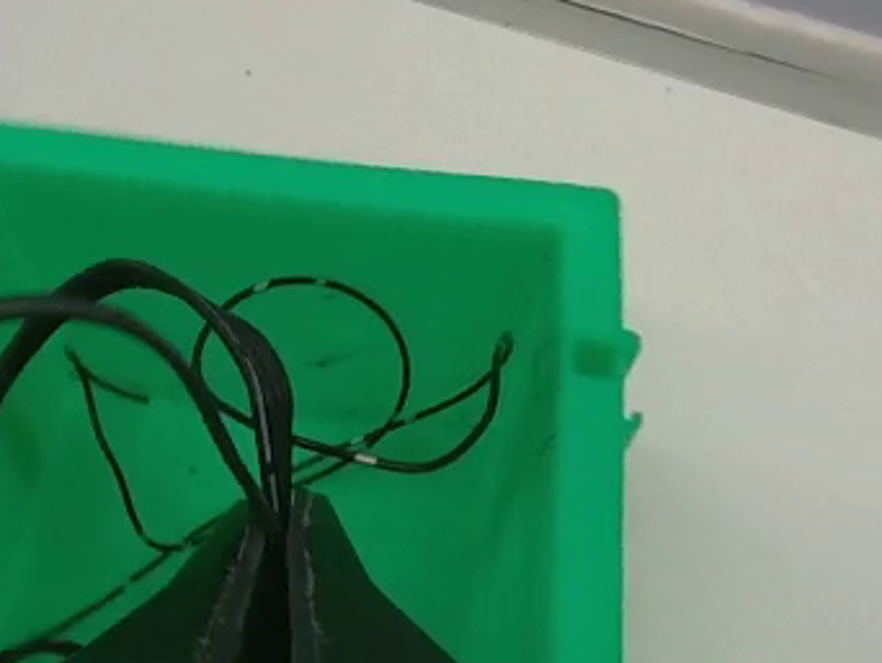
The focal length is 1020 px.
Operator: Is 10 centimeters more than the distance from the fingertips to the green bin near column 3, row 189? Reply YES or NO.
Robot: YES
